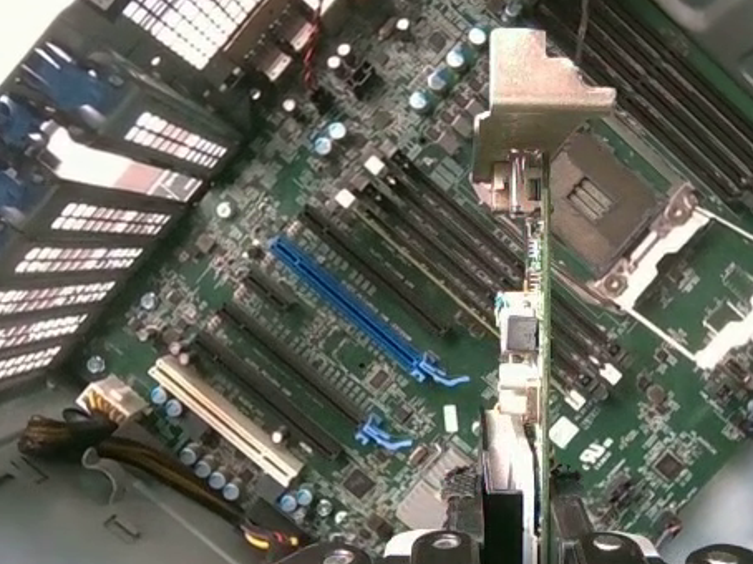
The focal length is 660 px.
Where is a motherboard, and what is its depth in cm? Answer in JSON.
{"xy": [306, 339], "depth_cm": 32.2}
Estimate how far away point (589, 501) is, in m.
0.333
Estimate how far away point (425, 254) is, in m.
0.320
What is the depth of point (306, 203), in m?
0.317
